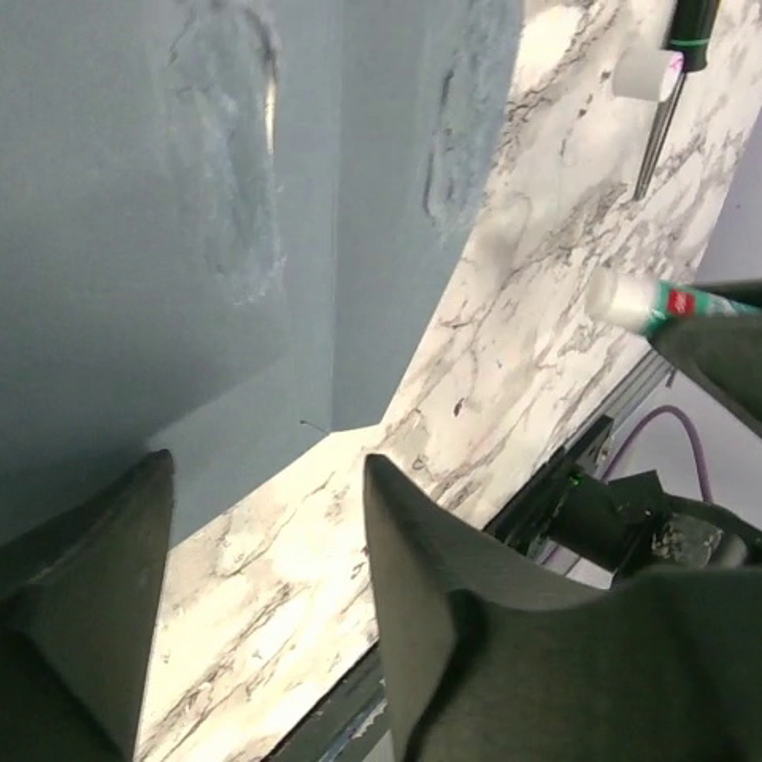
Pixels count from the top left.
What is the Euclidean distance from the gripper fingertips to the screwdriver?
Approximately 30.6 cm.

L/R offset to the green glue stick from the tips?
11.8 cm to the right.

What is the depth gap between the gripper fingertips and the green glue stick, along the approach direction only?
About 7.0 cm along the axis.

